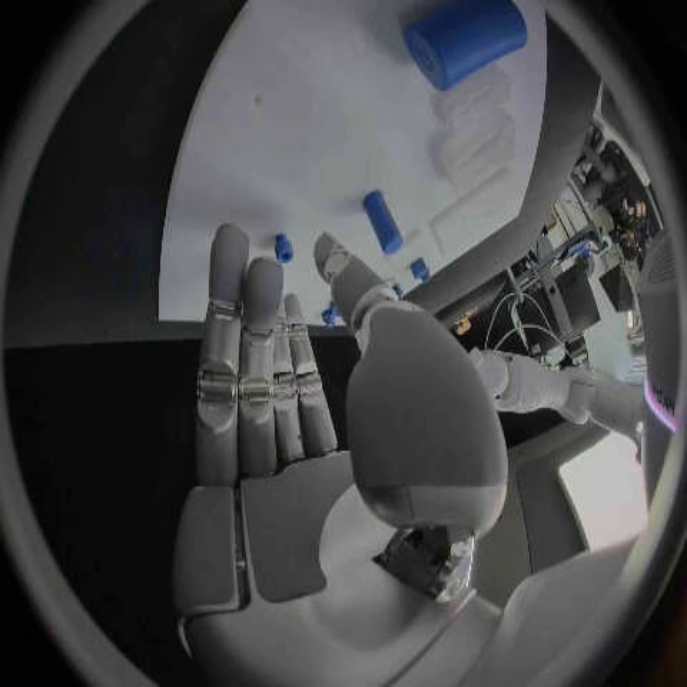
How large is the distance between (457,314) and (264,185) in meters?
1.53

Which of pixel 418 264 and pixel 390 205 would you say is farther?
pixel 418 264

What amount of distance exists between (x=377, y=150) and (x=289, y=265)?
0.11 meters

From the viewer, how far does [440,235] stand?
21.1 centimetres

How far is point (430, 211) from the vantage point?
173mm

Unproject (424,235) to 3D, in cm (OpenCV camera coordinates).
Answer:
(10.5, -10.4, 20.7)

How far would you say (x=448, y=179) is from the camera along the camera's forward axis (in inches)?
5.42

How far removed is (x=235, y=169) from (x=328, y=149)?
53mm

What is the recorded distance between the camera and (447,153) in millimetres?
112

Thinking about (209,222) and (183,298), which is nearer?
(209,222)

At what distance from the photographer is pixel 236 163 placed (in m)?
0.08

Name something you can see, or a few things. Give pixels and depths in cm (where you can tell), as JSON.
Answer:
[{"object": "big blue cylinder", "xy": [465, 37]}, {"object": "board", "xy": [315, 129], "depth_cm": 7.8}]

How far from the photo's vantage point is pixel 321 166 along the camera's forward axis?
0.10m

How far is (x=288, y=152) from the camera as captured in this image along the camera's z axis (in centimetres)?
8.4

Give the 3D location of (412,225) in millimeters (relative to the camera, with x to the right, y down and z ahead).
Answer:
(81, -102, 185)

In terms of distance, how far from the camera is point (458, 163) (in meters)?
0.12

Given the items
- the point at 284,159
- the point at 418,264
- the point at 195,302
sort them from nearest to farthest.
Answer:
1. the point at 284,159
2. the point at 195,302
3. the point at 418,264
